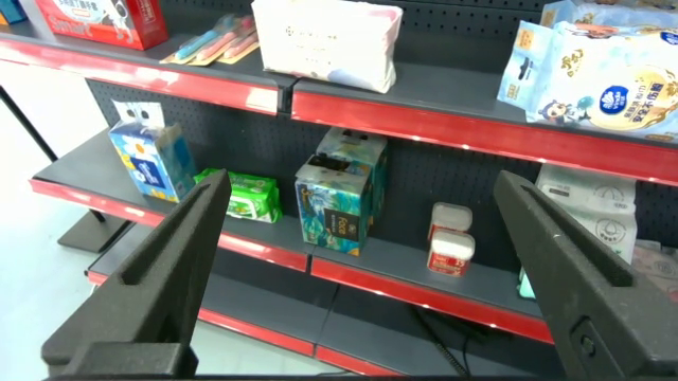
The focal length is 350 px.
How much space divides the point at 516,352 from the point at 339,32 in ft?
3.044

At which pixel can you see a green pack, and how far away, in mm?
(249, 196), 752 mm

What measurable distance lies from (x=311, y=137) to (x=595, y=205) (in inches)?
23.35

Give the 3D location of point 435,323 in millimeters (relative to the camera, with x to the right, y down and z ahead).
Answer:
(270, 361, 984)

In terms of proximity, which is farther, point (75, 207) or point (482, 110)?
point (75, 207)

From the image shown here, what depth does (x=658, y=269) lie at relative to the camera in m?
0.683

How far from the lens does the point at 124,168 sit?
91.4 centimetres

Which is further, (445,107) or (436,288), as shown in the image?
(436,288)

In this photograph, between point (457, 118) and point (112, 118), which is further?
point (112, 118)

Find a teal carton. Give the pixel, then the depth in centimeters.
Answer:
(341, 191), 63.4 centimeters

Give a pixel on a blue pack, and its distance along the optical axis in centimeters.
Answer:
(148, 158), 75.6 centimeters

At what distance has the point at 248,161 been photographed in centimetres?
89.8

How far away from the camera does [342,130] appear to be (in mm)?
755

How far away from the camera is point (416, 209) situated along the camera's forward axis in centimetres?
82.2

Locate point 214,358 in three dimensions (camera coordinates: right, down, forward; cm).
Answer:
(-35.2, 46.0, 98.1)

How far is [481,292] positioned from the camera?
0.688 m

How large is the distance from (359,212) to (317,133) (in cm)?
23.5

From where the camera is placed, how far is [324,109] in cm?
48.9

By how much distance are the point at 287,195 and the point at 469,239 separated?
42.2cm

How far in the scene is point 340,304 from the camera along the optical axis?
1.011 meters
